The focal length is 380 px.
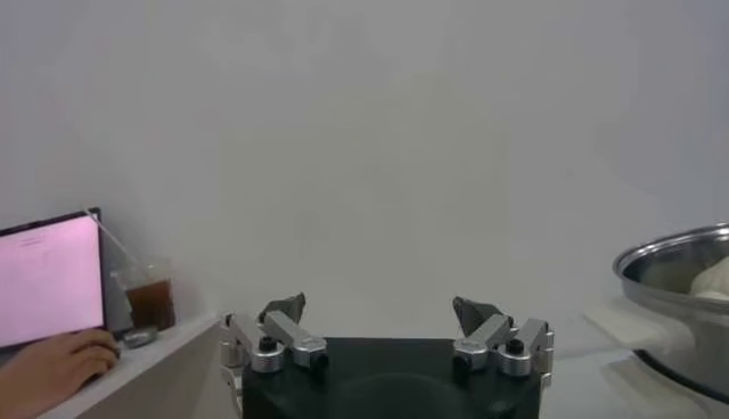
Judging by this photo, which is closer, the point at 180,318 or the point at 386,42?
the point at 386,42

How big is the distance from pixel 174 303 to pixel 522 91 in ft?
2.444

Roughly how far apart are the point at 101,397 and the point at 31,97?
2.091 ft

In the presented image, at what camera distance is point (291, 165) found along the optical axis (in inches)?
26.64

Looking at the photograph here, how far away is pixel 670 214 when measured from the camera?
1.990 feet

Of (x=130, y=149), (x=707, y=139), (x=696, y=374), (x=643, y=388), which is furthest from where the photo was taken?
(x=130, y=149)

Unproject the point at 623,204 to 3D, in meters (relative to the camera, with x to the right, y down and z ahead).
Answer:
(0.426, -0.011, 0.615)

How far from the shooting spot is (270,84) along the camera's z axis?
0.669 metres

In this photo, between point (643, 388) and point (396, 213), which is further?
point (396, 213)

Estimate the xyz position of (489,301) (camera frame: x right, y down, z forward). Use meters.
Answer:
(0.215, 0.158, 0.655)

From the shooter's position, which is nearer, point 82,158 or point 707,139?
point 707,139

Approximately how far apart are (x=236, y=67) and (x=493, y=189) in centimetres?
50.5

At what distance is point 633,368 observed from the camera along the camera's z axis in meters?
0.330

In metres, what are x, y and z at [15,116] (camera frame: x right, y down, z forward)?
(-0.693, -0.186, 0.733)

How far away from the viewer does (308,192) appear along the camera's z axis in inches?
26.66

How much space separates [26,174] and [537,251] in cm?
98.6

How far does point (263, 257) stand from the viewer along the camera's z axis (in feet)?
2.287

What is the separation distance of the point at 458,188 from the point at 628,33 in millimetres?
362

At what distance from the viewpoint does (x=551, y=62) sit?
2.006ft

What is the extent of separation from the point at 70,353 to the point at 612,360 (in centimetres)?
75.8

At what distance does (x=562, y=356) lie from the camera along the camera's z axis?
24.66 inches

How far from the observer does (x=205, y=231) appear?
707 millimetres

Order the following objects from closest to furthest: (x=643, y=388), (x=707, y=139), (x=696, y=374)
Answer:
(x=696, y=374), (x=643, y=388), (x=707, y=139)
